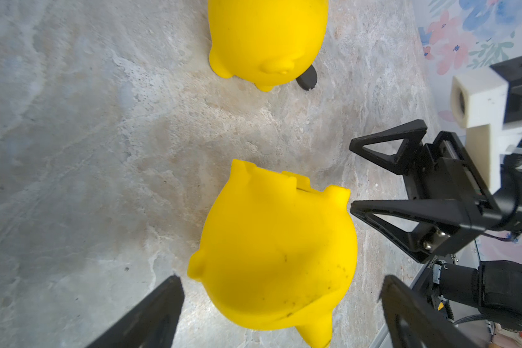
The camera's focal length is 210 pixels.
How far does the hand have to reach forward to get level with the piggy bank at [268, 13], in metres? Roughly 0.105 metres ahead of the tips.
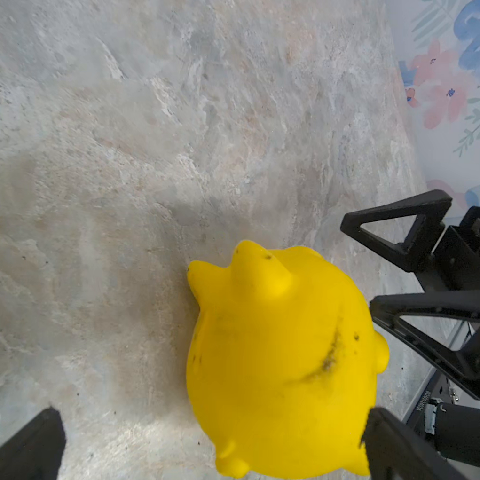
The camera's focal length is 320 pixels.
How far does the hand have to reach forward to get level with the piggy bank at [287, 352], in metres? Roughly 0.039 metres ahead of the tips.
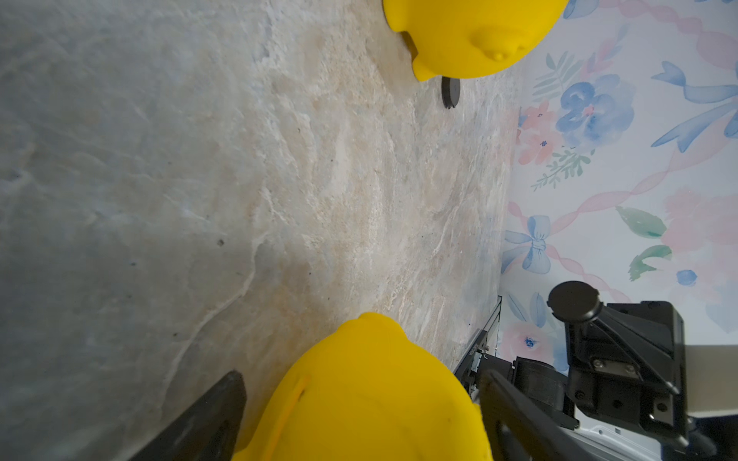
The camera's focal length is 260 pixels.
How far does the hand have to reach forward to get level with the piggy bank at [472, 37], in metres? Roughly 0.117 metres ahead of the tips.
